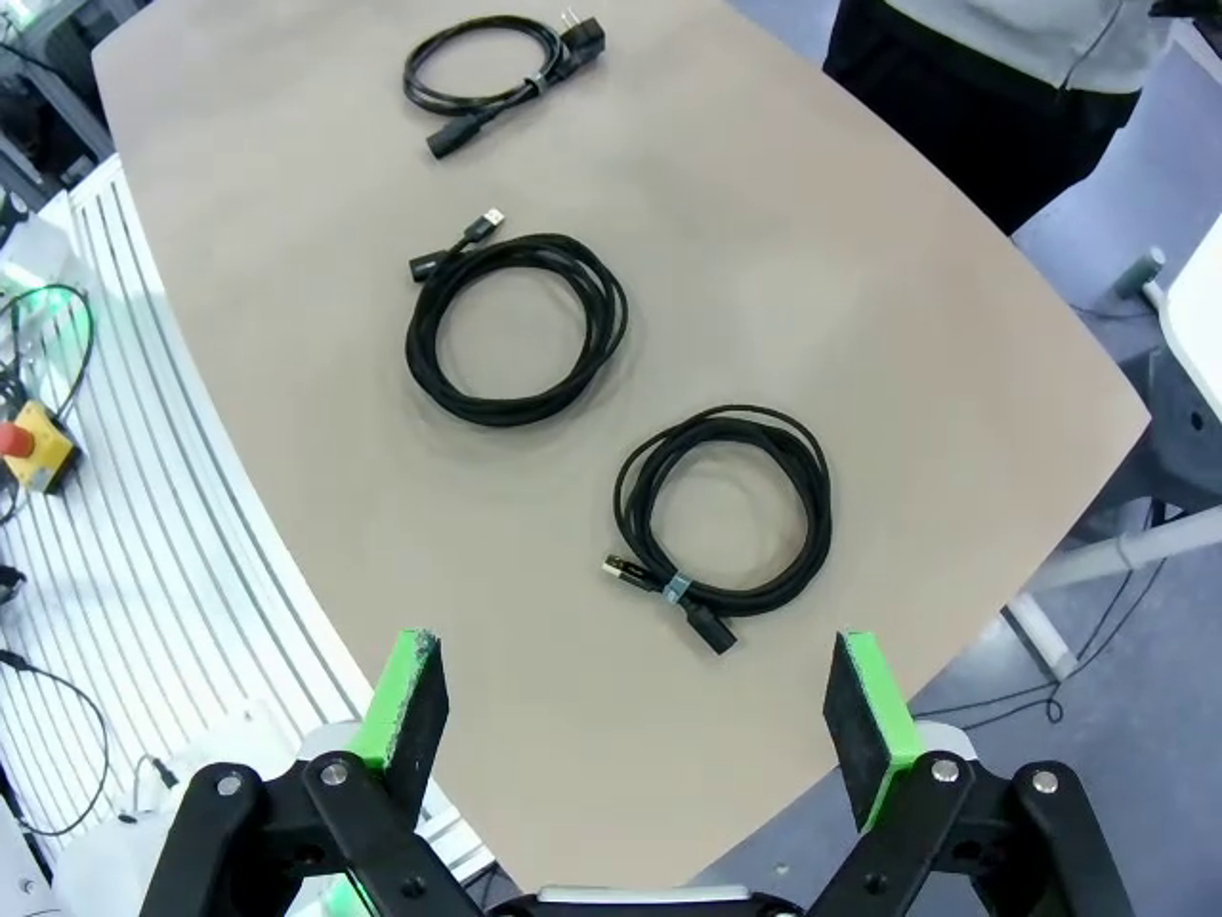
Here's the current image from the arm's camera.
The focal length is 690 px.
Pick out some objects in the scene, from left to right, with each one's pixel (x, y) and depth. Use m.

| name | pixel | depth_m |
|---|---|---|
| coiled black cable | [443, 276] | 0.482 |
| coiled black cable | [569, 52] | 0.534 |
| coiled black cable | [799, 453] | 0.434 |

